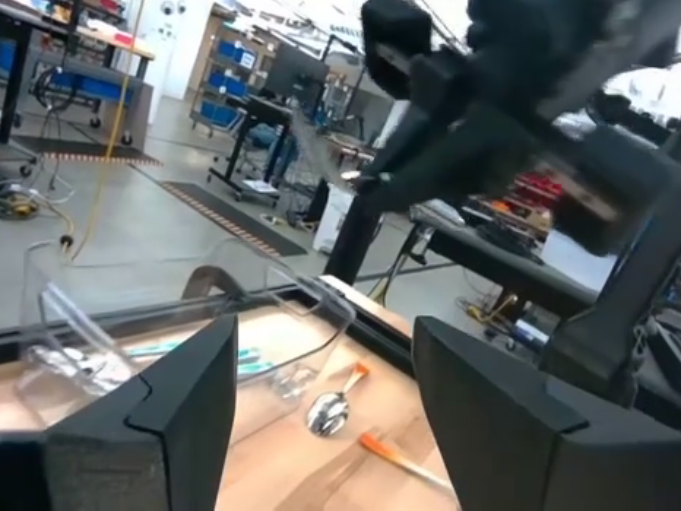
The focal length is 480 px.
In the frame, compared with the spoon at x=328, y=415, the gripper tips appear higher.
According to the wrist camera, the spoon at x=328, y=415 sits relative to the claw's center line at 10 inches down.
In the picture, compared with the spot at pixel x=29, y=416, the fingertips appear higher.
